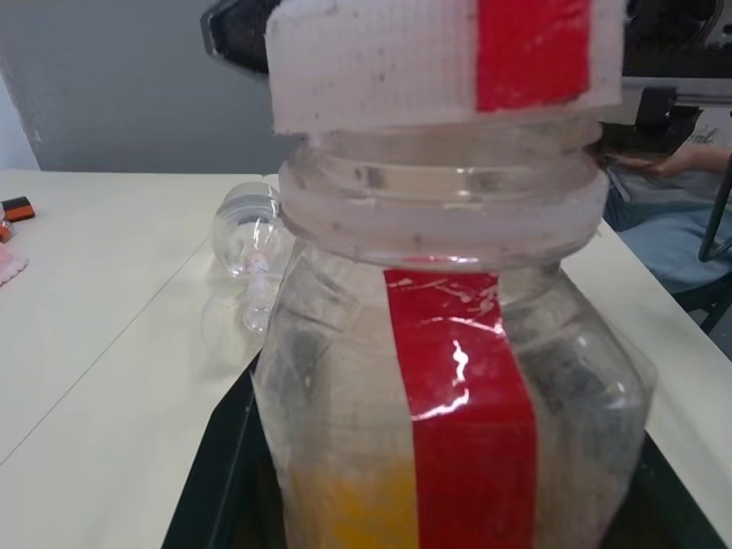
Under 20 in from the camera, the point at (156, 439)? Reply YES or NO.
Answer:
YES
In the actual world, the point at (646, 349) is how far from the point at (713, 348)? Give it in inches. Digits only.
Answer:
1.9
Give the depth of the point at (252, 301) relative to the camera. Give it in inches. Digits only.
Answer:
12.7
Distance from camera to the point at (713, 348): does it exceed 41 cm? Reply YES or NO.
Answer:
NO
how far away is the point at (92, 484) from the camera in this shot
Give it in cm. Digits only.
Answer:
22.1
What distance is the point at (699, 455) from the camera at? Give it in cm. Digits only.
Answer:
23.5
